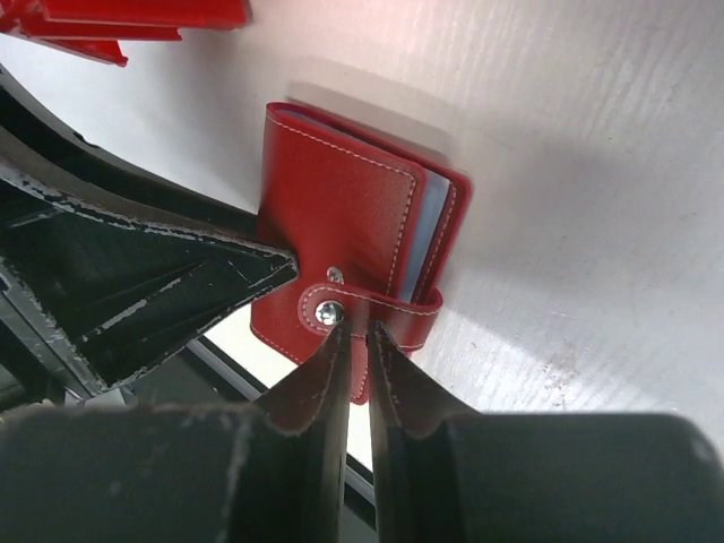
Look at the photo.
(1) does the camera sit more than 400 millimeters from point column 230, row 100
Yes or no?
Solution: No
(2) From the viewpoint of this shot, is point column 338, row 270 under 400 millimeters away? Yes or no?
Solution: Yes
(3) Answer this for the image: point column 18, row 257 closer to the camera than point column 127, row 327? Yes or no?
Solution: Yes
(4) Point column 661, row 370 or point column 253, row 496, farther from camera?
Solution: point column 661, row 370
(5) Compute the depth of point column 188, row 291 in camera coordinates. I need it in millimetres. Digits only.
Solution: 156
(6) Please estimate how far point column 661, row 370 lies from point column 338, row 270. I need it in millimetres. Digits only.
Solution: 106
